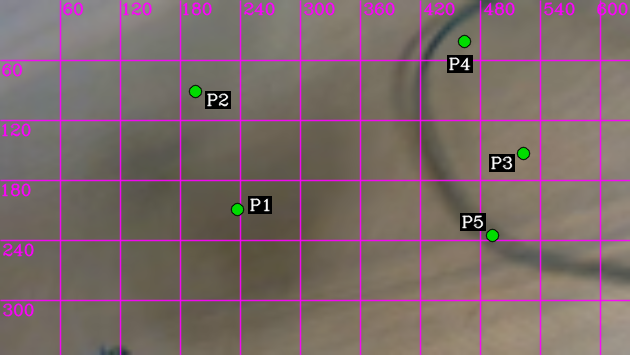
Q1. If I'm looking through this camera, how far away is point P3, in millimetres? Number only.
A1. 274

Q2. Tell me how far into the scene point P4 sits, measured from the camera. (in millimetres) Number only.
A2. 306

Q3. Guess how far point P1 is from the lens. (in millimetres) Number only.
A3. 339

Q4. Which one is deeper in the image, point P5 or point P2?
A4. point P2

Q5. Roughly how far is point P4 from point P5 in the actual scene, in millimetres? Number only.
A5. 123

